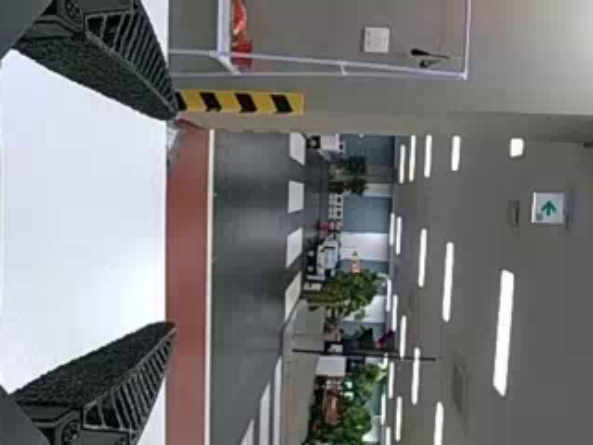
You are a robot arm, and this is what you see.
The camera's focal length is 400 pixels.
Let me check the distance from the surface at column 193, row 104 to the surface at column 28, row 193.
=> around 1.94 m
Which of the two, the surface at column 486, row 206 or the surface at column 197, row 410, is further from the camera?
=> the surface at column 486, row 206
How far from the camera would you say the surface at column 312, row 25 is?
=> around 2.04 m
